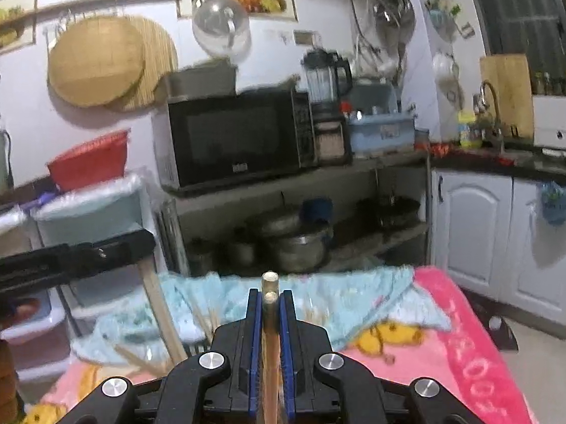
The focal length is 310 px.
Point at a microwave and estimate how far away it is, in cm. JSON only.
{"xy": [211, 143], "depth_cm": 84.7}
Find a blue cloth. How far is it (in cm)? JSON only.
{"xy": [347, 302], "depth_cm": 59.5}
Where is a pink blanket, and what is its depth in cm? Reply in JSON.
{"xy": [456, 350], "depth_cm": 41.5}
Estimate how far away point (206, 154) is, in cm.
84.7
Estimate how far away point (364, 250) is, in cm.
121.4
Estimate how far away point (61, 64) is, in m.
0.83
